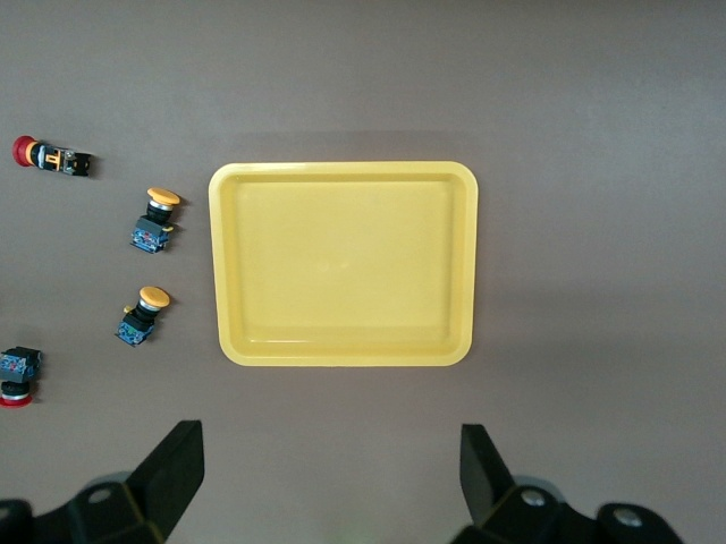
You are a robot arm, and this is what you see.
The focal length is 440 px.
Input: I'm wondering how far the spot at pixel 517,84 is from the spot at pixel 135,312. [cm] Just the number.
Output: 58.2
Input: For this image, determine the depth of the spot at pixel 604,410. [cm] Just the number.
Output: 62.6
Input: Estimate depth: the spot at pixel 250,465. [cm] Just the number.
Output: 65.4
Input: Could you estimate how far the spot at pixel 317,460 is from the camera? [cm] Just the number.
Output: 65.0
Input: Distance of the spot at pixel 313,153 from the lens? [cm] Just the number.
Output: 56.7
